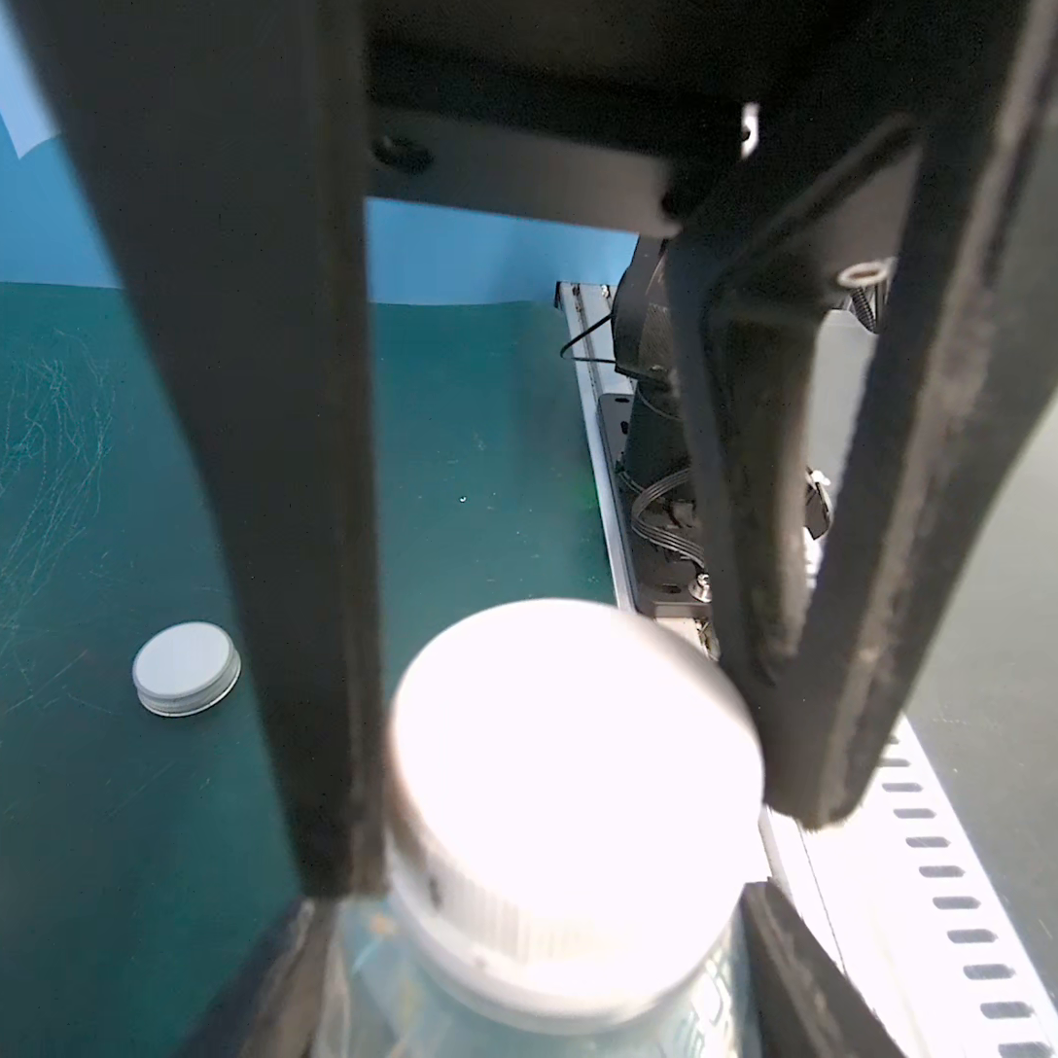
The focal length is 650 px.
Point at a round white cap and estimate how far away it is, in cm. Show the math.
Location: (185, 671)
Opposite edges: (169, 628), (202, 710)
Size in the image = sqrt((202 - 169)^2 + (710 - 628)^2) = 88 px
Actual size ≈ 3.9 cm
Distance = focal length * actual size / size in the image = 650 * 3.9 / 88 = 28.8 cm
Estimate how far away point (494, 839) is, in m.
0.06
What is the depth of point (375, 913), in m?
0.08
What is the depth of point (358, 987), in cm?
8.1
